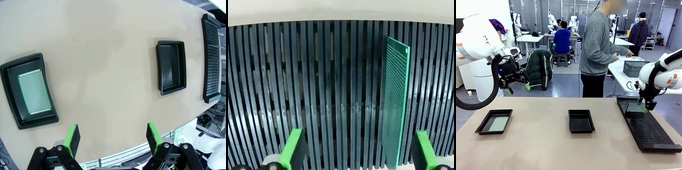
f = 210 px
- Distance, the point at (x=304, y=56) to the slotted rack at (x=285, y=89)?
- 4.0 centimeters
- Estimate the real-world distance between the point at (x=394, y=7) and the point at (x=341, y=109).
- 12.5 centimeters
- What's the depth of the slotted rack at (x=285, y=89) in this frame?
- 20.7 centimeters
- What's the distance from my viewpoint to the point at (x=391, y=71)?
- 18.3 centimeters
- what depth is the point at (x=304, y=56) at
- 19.5 centimeters
- Let me know whether the point at (x=352, y=162) is farther from the camera than 60 centimeters.
- Nope
- What's the depth of the point at (x=394, y=7) in this frame?
- 21.1 centimeters
- What is the direct line distance between the point at (x=352, y=82) and the point at (x=364, y=144)?
- 7.8 centimeters
